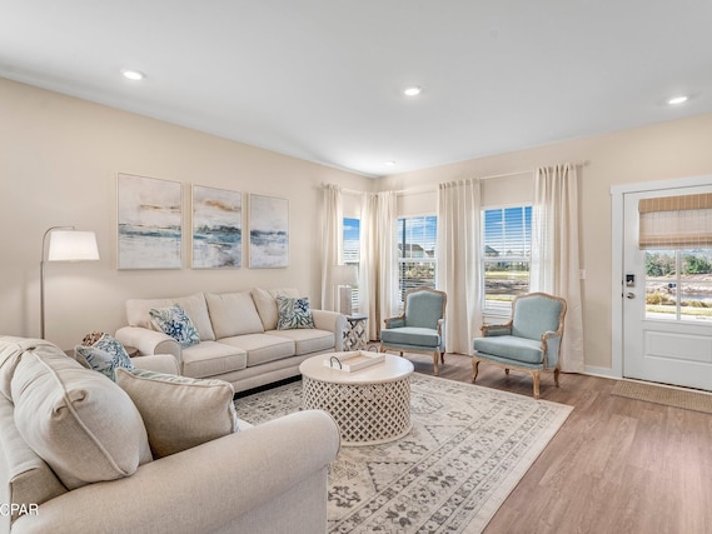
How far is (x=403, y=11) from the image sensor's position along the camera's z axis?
2.19 metres

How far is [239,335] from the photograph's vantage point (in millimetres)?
4000

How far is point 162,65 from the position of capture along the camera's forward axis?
276 cm

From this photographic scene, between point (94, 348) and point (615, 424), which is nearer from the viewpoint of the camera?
point (94, 348)

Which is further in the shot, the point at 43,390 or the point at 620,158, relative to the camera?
the point at 620,158

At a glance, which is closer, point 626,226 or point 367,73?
point 367,73

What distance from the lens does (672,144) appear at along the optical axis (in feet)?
12.9

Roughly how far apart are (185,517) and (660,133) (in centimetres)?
516

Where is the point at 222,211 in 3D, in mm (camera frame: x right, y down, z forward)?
(-1548, -636, 4303)

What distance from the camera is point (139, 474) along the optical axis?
101 centimetres

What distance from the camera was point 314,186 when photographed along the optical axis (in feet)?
17.8

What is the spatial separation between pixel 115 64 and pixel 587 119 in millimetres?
4313

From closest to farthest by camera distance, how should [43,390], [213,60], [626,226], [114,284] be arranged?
[43,390]
[213,60]
[114,284]
[626,226]

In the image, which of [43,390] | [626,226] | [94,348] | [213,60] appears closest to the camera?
[43,390]

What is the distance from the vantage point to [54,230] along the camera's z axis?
3115 mm

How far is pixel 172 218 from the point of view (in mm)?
3888

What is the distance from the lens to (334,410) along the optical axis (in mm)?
2699

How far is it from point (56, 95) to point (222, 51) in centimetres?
169

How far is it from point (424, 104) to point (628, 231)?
8.82ft

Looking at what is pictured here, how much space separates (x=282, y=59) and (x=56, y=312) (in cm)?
279

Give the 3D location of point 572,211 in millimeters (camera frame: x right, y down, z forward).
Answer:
(2524, -643, 4427)

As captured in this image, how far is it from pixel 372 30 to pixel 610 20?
143 centimetres

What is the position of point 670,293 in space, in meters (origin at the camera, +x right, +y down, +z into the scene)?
(3.26, 0.27, 3.96)
